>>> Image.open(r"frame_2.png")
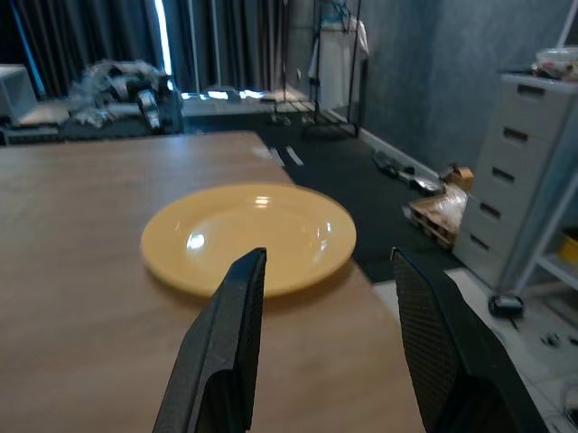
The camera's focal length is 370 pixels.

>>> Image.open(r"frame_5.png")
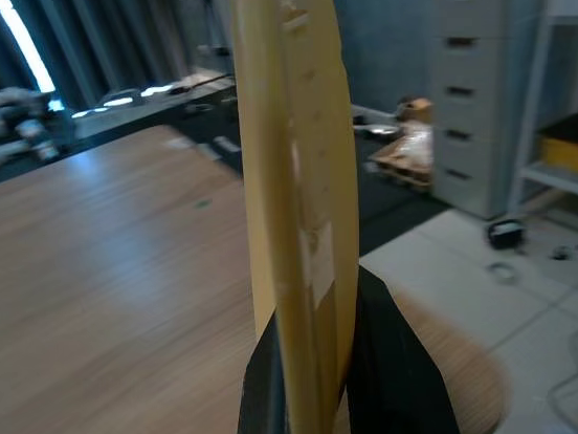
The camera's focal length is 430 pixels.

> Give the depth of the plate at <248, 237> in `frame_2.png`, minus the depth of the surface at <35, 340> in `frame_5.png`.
8.5 cm
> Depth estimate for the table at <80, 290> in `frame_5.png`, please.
34.4 cm
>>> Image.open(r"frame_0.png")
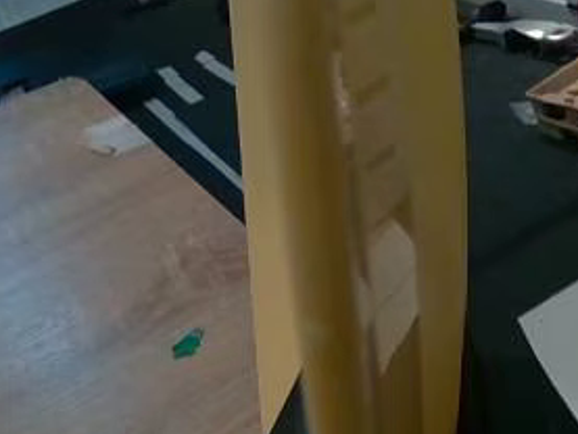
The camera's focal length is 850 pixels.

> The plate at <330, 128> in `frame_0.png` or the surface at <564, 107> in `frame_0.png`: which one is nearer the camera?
the plate at <330, 128> in `frame_0.png`
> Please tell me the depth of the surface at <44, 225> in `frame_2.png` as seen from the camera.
41.9 cm
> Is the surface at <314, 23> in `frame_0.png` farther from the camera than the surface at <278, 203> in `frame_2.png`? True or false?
false
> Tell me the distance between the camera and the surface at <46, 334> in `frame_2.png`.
27.8 cm
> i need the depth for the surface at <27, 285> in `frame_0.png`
38.4 cm
